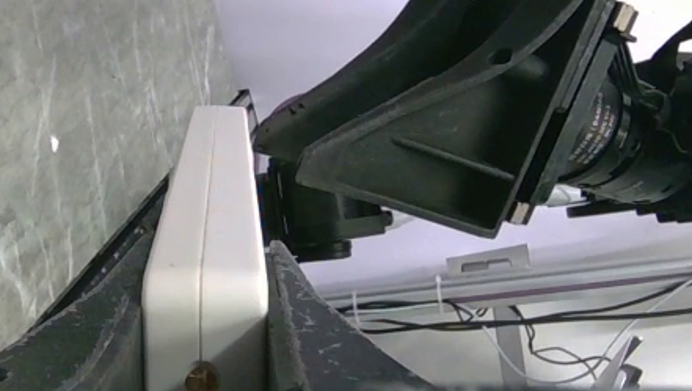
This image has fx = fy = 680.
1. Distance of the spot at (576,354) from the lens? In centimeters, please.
94.6 cm.
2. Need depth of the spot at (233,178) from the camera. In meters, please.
0.149 m.
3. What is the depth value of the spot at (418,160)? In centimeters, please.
24.9 cm.
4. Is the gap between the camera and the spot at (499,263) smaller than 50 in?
Yes.
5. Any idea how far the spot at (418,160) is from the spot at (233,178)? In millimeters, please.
113 mm.
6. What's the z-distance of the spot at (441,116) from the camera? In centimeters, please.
24.8 cm.
